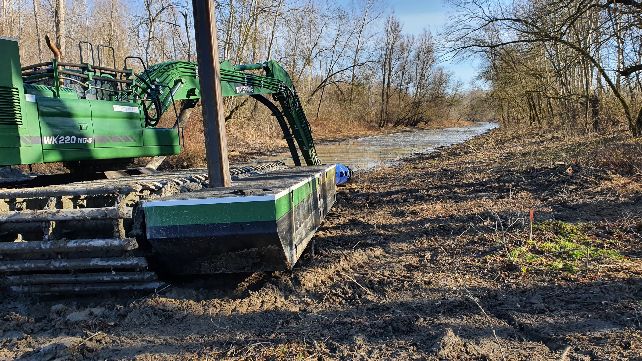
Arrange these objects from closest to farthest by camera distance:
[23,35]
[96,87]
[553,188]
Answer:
[96,87] → [553,188] → [23,35]

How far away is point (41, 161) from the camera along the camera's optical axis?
3984mm

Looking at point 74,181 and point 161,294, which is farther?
point 74,181

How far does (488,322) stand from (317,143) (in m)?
25.2

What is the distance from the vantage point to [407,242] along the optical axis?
495 cm

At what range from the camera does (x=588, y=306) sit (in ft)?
9.96

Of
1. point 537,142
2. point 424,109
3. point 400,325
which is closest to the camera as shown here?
point 400,325

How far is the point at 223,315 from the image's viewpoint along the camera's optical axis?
3254mm

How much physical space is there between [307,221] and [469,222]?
2.39m

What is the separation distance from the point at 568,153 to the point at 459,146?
10.2m

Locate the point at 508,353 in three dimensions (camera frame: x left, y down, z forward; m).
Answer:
(-1.13, 1.05, 2.51)

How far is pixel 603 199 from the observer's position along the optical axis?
19.5 feet

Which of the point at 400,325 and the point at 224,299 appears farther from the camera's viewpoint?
the point at 224,299

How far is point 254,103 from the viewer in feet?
84.4

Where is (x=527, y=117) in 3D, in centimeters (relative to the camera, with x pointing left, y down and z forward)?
(-1076, -327, 2161)

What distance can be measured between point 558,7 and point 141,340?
11389mm

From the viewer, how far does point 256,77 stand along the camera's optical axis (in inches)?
277

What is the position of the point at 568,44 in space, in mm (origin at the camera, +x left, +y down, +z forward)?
(-6388, -3494, 10688)

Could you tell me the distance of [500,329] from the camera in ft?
9.18

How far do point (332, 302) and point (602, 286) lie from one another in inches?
84.6

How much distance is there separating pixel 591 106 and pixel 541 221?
1118cm

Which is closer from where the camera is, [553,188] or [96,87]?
[96,87]

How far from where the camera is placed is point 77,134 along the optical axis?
4.24 m
